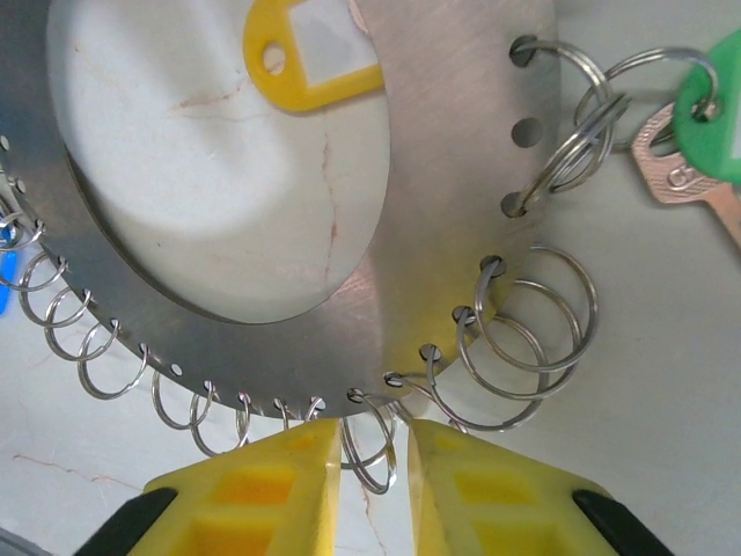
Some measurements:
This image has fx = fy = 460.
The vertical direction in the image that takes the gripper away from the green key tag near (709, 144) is down.
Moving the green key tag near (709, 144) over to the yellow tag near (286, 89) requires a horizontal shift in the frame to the left.
